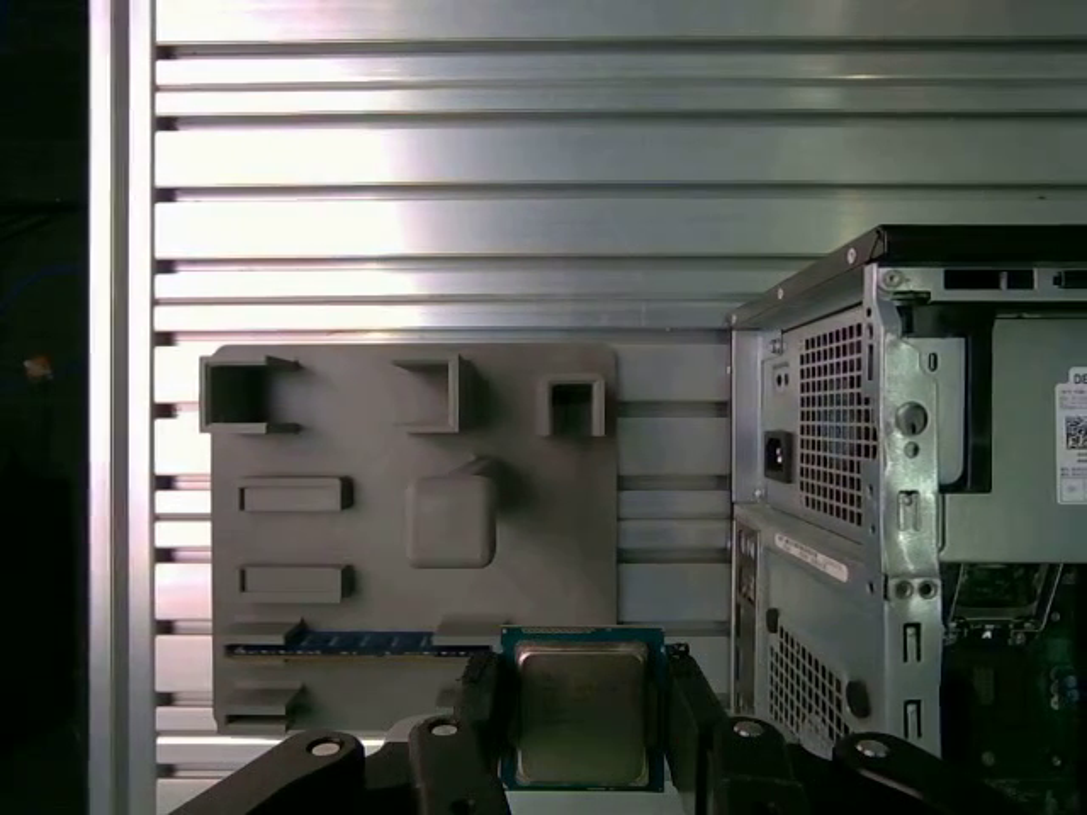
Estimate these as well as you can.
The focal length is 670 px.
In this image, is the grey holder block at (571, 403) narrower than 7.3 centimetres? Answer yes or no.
Yes.
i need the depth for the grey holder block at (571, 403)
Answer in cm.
35 centimetres.
